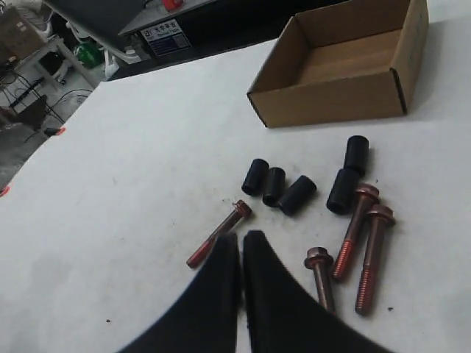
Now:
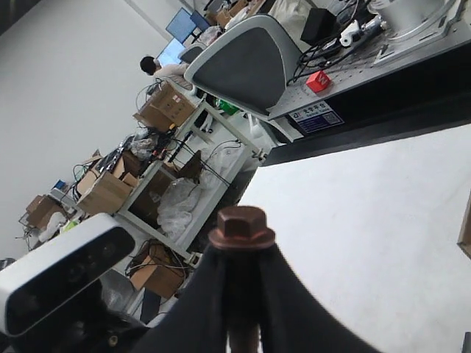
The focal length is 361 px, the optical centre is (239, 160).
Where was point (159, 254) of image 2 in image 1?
out of view
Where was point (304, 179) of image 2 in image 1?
[144, 87]
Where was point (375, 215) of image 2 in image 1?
[199, 104]
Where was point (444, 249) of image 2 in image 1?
[244, 119]
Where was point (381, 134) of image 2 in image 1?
[218, 50]
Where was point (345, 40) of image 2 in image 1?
out of view
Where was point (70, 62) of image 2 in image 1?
out of view
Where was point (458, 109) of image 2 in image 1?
[278, 30]
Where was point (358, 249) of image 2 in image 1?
[179, 130]
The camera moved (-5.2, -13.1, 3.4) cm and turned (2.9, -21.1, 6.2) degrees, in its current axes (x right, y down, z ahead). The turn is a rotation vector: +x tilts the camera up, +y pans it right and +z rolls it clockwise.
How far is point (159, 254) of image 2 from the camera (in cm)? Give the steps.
Same point in image 1: out of view, so can't triangulate
Depth by eye ≈ 215.1 cm
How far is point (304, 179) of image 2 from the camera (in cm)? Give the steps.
Same point in image 1: (144, 87)
Lens distortion: small
Without the rotation = (144, 87) rotated by (-2.9, 21.1, -6.2) degrees = (273, 111)
Disparity in y = 111 - 179 = -68 px
Pixels from centre = 111 - 160 = -49 px
Depth = (focal length × move down - pixels from centre × move ahead) / disparity = (361 × (-13.1) - (-49) × 3.4) / (-68) = (-4729.1 - (-166.6)) / (-68) = -4562.5 / (-68) = 67.1 cm
